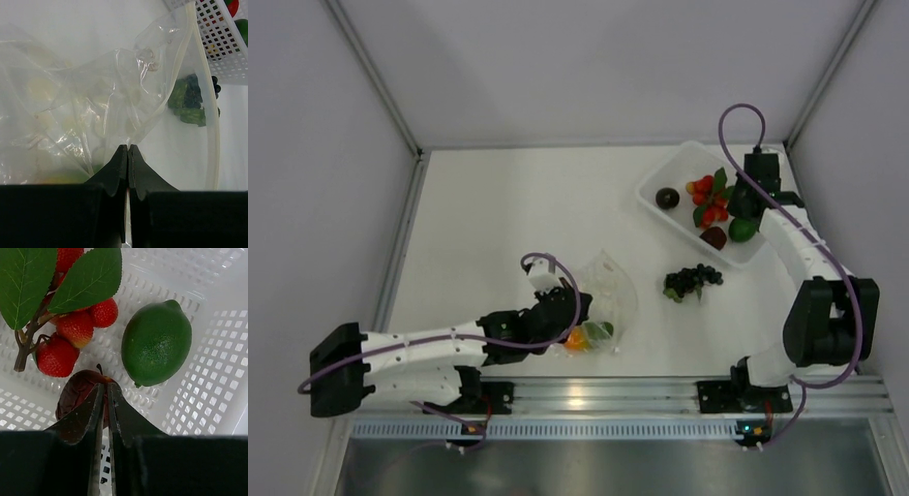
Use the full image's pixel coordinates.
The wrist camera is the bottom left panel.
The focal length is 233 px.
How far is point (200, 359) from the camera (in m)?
0.24
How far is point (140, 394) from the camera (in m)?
0.28
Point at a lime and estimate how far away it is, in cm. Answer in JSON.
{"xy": [157, 343], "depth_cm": 21.1}
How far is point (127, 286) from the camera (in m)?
0.27
